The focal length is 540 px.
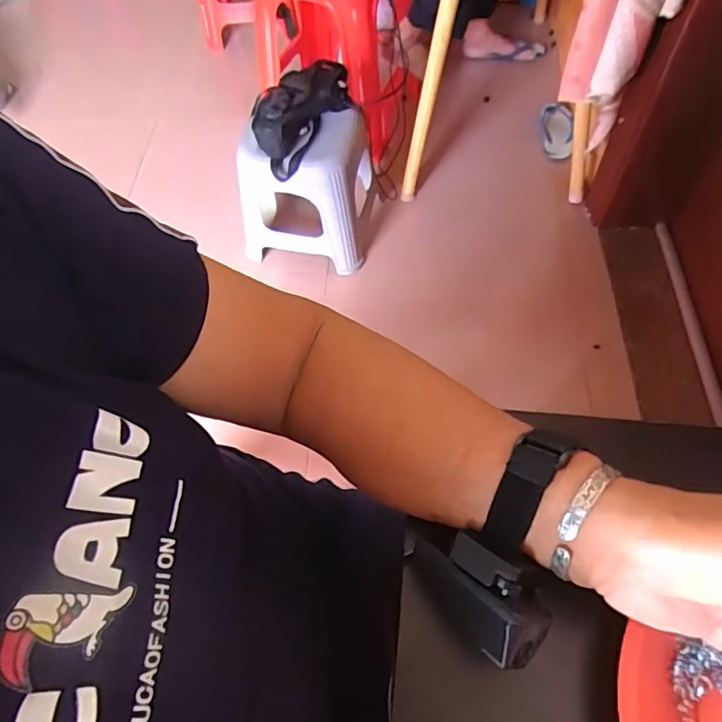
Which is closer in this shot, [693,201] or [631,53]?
[631,53]

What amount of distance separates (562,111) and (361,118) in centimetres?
74.3

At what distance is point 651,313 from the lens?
4.560 ft

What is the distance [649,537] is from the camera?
226 millimetres

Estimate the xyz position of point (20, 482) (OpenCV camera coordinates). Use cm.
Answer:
(-12.7, 4.5, 20.1)

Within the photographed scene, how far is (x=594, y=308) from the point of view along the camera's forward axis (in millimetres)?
1353

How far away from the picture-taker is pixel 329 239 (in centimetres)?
132.4

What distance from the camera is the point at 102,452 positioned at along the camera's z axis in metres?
0.227

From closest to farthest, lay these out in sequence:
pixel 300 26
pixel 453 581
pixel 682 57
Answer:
pixel 453 581 < pixel 682 57 < pixel 300 26

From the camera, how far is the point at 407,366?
324mm

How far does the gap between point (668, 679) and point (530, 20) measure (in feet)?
7.468

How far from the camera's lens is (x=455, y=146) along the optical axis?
1.715m

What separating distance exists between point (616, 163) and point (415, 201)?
521mm

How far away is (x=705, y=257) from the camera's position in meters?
1.238

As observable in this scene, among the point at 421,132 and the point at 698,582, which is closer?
the point at 698,582

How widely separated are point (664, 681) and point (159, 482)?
270 millimetres

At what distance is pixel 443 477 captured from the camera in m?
0.277

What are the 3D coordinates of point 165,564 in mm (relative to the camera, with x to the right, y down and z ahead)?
(-86, 90, 239)

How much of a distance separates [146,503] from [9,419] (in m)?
0.068

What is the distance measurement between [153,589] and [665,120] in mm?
1411

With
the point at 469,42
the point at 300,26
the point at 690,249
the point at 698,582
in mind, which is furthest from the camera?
the point at 469,42

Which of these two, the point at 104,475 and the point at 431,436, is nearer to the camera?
the point at 104,475

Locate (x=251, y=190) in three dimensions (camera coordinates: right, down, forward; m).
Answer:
(-0.281, -0.436, 1.385)
